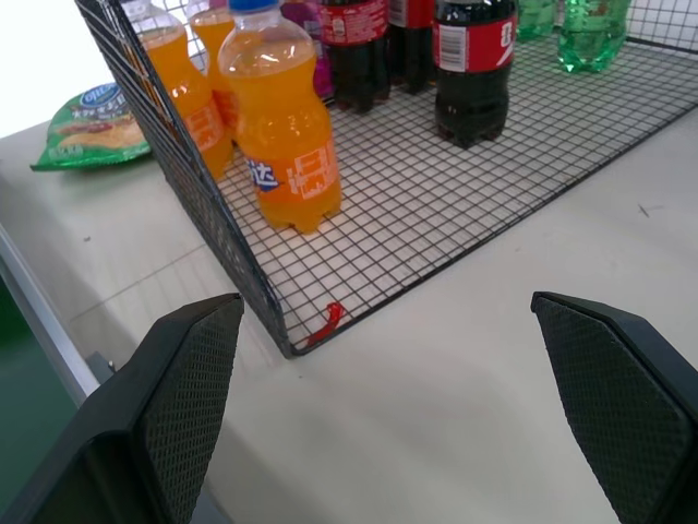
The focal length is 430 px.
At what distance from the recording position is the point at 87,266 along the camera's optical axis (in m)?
0.325

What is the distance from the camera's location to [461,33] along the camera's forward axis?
0.966 feet

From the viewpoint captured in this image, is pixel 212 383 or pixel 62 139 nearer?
pixel 212 383

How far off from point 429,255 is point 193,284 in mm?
160

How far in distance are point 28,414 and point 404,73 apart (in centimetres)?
40.9

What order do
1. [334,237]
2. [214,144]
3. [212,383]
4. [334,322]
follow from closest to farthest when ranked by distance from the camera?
1. [212,383]
2. [334,322]
3. [334,237]
4. [214,144]

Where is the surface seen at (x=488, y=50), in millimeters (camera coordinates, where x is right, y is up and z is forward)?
(100, 155, 299)

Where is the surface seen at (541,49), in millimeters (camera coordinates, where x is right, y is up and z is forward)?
(219, 246, 472)

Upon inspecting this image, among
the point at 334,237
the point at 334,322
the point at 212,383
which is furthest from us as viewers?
the point at 334,237

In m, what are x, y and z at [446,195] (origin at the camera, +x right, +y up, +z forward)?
(0.074, 0.054, 0.317)

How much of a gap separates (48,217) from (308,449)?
0.336 meters

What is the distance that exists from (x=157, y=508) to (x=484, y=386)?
17.4 cm

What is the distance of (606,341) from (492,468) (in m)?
0.129

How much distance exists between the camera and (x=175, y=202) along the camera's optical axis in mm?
367

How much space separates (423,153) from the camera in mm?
362

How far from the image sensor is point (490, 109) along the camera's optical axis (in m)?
0.334

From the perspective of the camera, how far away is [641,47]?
0.446 meters

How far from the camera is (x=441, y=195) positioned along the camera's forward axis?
0.318 meters

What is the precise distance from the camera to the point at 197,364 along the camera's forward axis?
0.252 feet

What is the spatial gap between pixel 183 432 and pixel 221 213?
112 millimetres

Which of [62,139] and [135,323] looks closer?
[135,323]

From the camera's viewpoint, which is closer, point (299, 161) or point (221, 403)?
point (221, 403)

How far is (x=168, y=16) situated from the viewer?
0.300 metres
